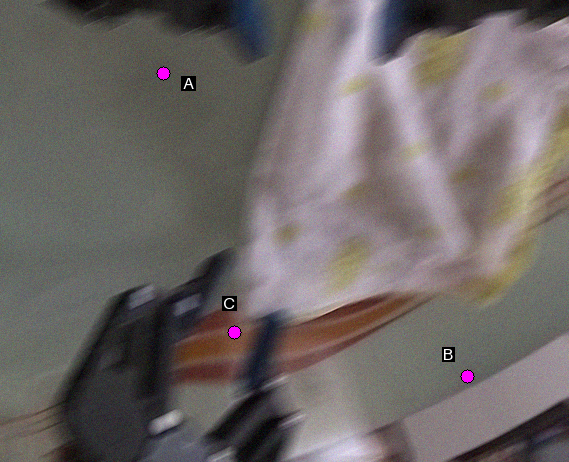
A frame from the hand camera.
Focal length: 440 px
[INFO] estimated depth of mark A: 22.0 cm
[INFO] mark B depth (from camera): 61.5 cm
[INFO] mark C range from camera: 39.9 cm
